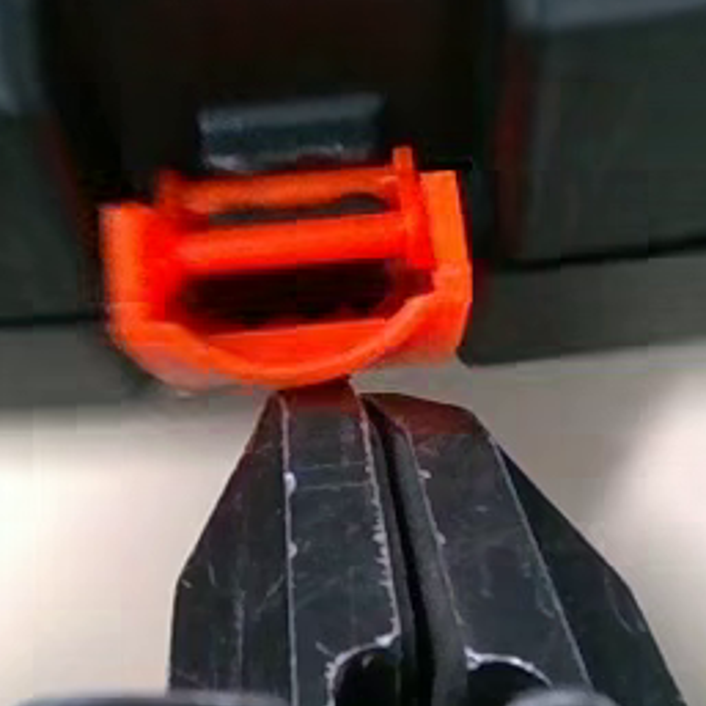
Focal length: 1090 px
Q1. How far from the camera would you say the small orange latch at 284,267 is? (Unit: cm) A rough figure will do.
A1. roughly 8cm

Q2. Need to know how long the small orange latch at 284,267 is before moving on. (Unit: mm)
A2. roughly 26mm

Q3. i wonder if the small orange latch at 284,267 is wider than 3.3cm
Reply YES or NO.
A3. NO

